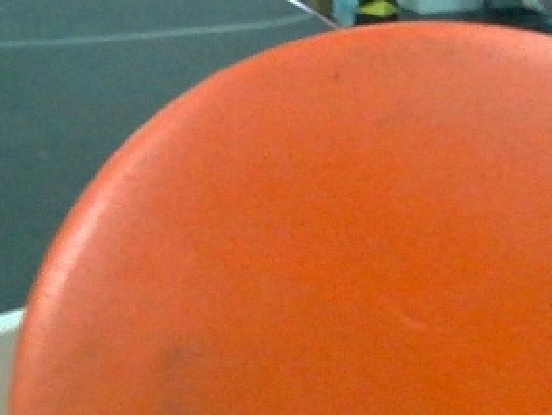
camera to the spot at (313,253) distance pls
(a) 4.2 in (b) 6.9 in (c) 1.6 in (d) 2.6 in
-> (d)
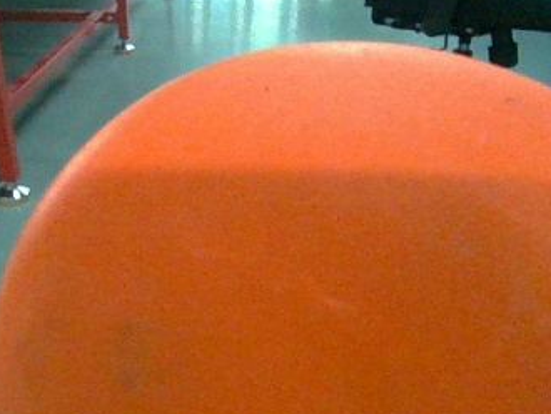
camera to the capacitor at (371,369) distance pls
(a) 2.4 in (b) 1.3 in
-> (a)
